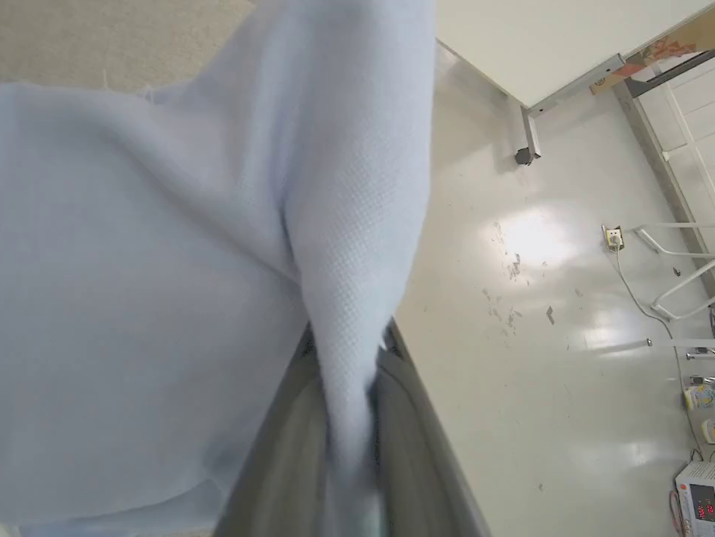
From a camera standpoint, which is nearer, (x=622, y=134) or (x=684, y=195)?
(x=622, y=134)

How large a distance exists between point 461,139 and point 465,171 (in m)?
0.107

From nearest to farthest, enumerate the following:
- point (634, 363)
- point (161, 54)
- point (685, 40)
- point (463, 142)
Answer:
point (161, 54) < point (463, 142) < point (634, 363) < point (685, 40)

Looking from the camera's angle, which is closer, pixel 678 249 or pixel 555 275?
pixel 555 275

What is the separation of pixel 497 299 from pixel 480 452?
0.380 meters

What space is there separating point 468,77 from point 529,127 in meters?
0.262

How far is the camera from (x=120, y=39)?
207 millimetres

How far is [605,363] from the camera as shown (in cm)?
126.3

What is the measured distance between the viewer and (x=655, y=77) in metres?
2.300

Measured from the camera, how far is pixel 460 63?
1.235 m

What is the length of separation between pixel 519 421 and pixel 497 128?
0.918 metres

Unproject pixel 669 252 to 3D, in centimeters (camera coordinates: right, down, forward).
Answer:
(161.7, -8.3, 195.2)

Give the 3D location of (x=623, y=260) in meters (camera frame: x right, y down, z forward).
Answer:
(1.115, -0.032, 1.581)

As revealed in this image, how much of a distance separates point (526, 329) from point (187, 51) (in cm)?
104.2

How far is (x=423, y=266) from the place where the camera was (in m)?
0.861

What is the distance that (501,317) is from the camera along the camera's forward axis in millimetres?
990

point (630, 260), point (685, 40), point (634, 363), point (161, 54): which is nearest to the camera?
point (161, 54)

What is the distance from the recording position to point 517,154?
4.174ft

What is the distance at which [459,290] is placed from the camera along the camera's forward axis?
918mm

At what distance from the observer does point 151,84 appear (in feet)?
0.694

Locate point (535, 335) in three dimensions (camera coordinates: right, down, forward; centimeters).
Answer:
(50.2, 19.1, 106.0)

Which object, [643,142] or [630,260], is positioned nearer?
[630,260]

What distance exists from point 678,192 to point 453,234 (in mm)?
2323
